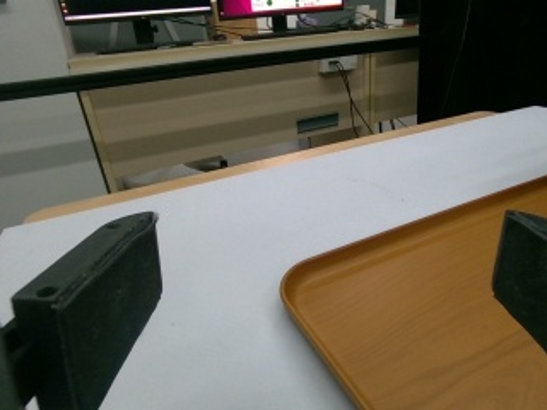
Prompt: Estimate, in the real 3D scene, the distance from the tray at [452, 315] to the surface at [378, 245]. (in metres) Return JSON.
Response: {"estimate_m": 0.08}

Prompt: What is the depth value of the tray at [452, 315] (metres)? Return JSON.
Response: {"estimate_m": 0.21}

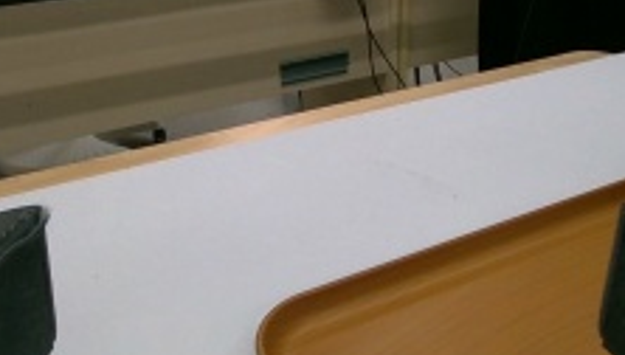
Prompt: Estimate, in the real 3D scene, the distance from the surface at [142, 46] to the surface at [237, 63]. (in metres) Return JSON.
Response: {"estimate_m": 0.25}

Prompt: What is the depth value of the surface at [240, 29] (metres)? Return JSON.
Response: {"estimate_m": 1.49}

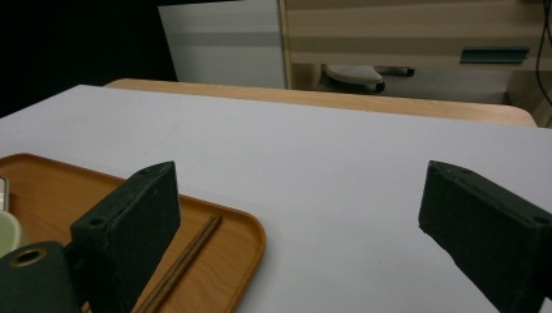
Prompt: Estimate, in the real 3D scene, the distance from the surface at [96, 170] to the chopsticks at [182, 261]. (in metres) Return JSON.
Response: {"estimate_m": 0.19}

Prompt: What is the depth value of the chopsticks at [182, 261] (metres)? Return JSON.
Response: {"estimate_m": 0.21}

